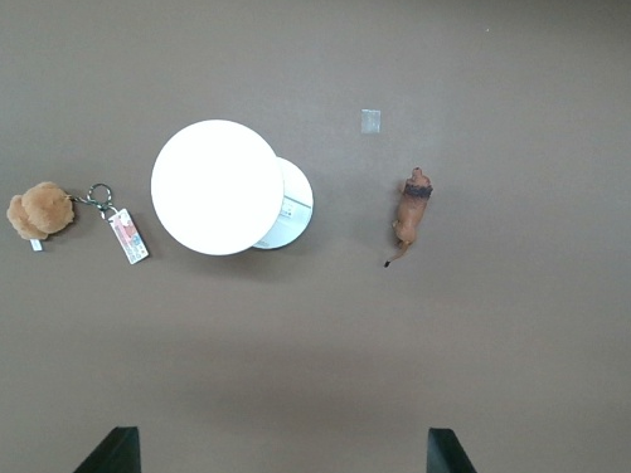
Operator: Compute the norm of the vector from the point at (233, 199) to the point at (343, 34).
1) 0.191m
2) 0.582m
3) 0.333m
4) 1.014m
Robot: 3
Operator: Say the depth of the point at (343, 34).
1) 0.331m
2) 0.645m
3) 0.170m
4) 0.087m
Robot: 2
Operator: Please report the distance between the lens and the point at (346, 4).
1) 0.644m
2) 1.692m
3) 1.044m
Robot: 1
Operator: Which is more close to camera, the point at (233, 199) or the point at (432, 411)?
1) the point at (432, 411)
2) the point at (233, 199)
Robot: 2
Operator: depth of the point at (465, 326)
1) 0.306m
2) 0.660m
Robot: 2
